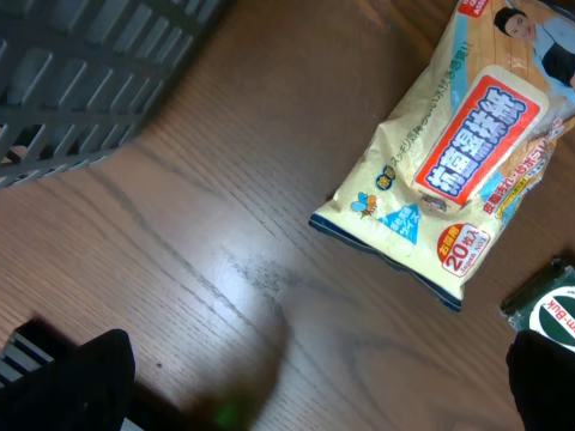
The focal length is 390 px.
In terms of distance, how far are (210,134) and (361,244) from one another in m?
0.15

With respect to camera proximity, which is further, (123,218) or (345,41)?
(123,218)

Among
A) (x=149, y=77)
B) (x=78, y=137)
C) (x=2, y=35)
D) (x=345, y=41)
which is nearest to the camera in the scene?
(x=2, y=35)

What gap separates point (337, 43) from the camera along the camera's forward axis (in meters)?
0.29

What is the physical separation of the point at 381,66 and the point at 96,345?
272mm

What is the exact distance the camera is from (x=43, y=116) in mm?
188

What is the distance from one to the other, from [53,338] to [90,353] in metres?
0.35

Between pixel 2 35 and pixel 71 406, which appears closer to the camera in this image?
pixel 71 406

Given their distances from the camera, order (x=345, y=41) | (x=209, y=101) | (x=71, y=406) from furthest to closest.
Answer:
(x=209, y=101) → (x=345, y=41) → (x=71, y=406)

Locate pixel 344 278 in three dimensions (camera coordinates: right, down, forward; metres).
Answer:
(0.048, 0.053, 0.324)

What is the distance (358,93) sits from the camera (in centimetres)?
29.7

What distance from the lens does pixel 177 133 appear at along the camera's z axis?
0.33 m

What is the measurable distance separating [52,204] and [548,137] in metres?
0.39

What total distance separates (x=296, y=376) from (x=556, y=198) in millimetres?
262

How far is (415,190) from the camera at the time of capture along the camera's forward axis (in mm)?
273

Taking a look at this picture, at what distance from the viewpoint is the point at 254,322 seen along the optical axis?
0.34 m

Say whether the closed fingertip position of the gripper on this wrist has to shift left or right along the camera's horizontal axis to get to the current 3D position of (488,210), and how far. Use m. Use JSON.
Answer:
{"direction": "right", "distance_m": 0.137}

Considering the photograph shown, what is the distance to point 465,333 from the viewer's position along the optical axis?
316 millimetres

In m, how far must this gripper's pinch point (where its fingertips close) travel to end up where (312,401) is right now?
0.29

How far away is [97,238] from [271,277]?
0.16 m

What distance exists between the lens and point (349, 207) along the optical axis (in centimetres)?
28.1

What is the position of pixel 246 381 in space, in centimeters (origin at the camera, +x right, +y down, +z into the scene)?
(-3.7, 15.1, 35.5)

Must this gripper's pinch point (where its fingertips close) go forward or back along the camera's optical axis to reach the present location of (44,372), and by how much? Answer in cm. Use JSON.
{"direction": "back", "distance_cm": 1.8}

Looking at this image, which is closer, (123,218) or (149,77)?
(149,77)

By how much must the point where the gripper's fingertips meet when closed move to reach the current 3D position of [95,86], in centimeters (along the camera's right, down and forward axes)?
(-10.5, -10.1, 11.3)

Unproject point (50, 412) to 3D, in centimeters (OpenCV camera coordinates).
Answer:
(-4.4, 3.7, 7.5)

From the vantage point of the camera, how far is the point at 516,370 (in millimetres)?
85
